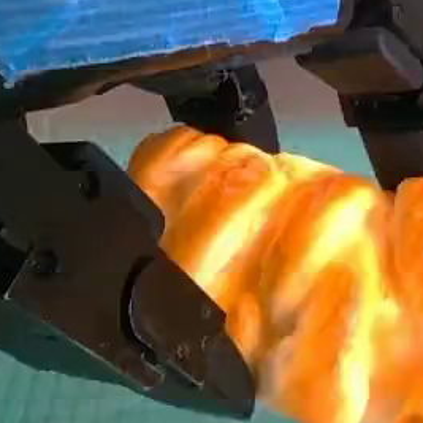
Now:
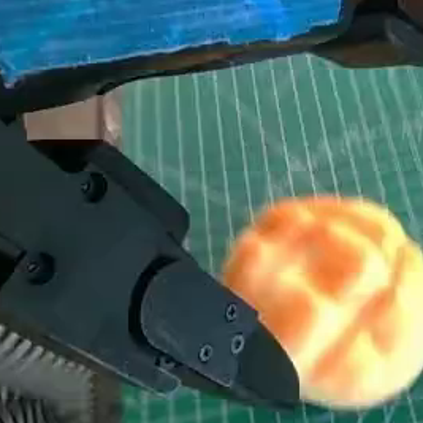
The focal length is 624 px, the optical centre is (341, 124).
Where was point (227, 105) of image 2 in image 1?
out of view
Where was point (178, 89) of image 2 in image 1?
out of view
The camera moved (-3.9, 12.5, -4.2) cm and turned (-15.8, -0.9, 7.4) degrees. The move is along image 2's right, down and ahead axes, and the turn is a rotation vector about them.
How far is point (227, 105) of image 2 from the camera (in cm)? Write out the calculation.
Same point in image 1: out of view, so can't triangulate
Estimated depth ≈ 29.9 cm
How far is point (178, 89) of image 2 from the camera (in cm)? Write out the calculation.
Same point in image 1: out of view, so can't triangulate
Estimated depth ≈ 30.5 cm
